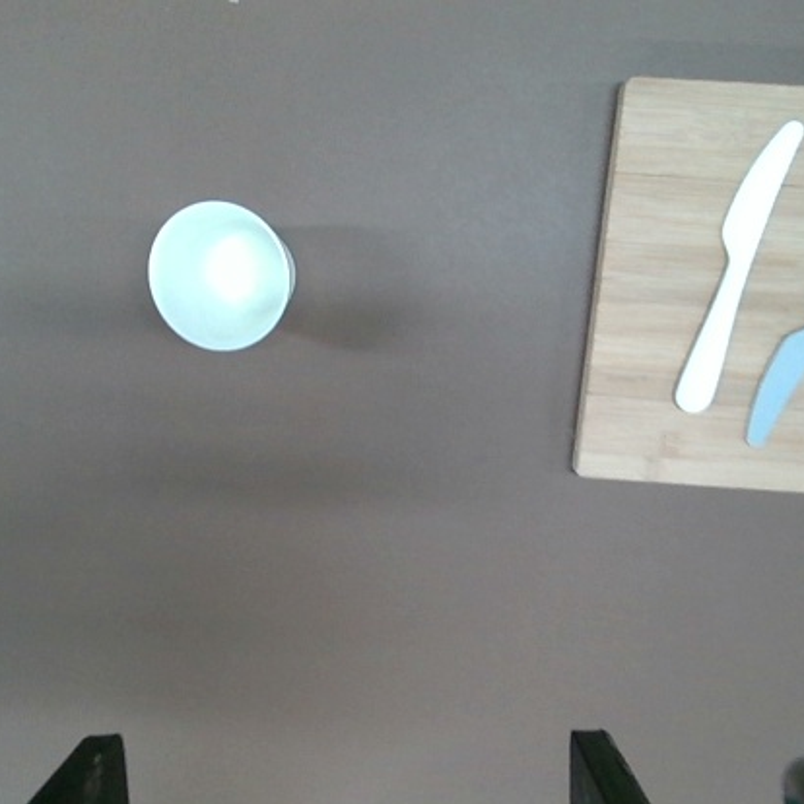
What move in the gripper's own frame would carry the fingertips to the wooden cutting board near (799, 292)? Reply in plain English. Estimate: 25.4 cm to the right, 13.2 cm up and 29.7 cm forward.
